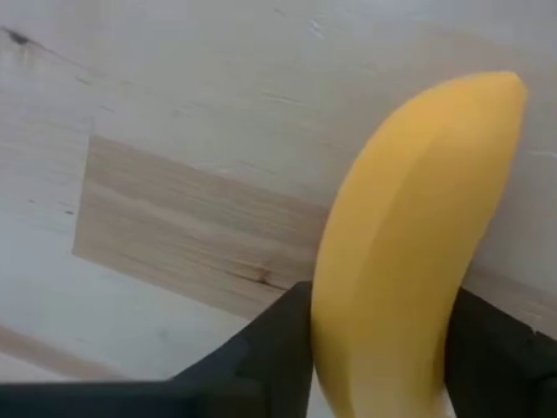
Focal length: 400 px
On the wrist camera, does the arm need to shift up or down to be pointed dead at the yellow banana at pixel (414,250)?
up

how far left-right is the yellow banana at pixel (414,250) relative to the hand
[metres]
0.006 m right

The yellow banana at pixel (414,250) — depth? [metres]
0.080 m

